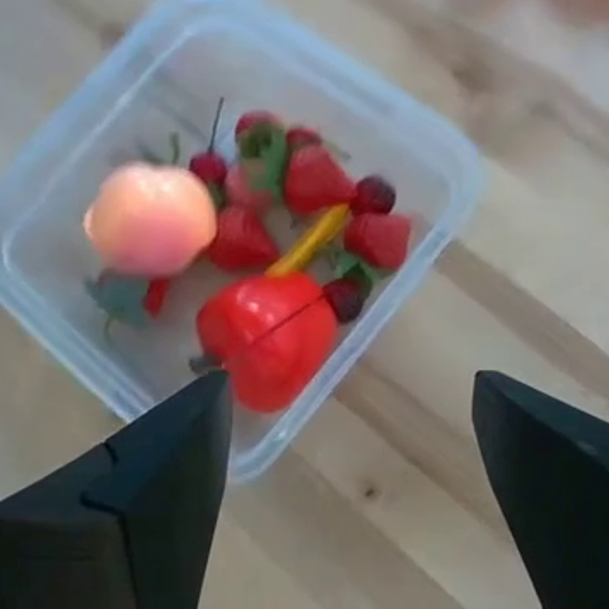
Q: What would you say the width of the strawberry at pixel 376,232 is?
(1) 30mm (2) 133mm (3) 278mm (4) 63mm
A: (1)
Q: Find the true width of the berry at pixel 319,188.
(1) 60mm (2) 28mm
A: (2)
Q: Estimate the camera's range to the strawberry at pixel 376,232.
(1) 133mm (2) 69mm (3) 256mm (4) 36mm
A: (3)
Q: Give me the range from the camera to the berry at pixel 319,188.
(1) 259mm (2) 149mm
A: (1)
